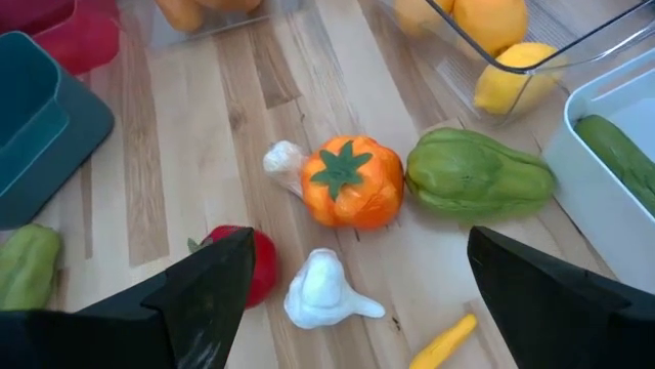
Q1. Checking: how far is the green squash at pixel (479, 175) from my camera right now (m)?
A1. Its depth is about 0.23 m.

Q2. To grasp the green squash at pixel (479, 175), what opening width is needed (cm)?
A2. I'd put it at 6 cm.

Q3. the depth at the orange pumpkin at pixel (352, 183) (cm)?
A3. Maybe 24 cm.

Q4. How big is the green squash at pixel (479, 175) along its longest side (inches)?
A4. 4 in.

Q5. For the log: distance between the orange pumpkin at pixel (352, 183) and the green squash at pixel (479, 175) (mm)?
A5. roughly 87 mm

